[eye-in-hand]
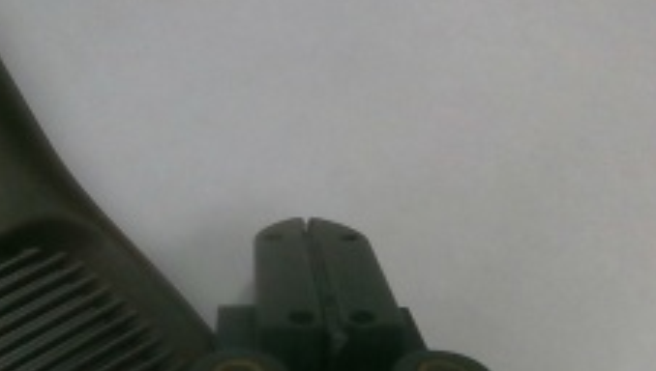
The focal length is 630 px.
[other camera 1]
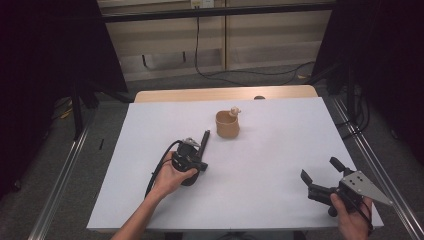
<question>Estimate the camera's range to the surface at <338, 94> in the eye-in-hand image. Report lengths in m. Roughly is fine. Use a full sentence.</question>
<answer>The camera sees the surface at <338, 94> in the eye-in-hand image at a depth of 0.13 m.</answer>
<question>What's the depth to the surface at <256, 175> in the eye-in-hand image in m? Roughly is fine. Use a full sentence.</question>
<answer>The z-distance from the camera to the surface at <256, 175> in the eye-in-hand image is 0.12 m.</answer>
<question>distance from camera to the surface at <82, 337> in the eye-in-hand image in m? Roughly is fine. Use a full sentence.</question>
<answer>Measured from the camera, the surface at <82, 337> in the eye-in-hand image is 0.07 m away.</answer>
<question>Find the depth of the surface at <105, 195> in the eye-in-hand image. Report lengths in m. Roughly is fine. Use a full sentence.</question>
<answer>The depth of the surface at <105, 195> in the eye-in-hand image is 0.11 m.</answer>
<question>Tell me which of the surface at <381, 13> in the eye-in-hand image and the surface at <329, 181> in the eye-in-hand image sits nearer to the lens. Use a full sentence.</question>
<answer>Looking at the surface at <381, 13> in the eye-in-hand image and the surface at <329, 181> in the eye-in-hand image, what sits nearer the lens is the surface at <329, 181> in the eye-in-hand image.</answer>
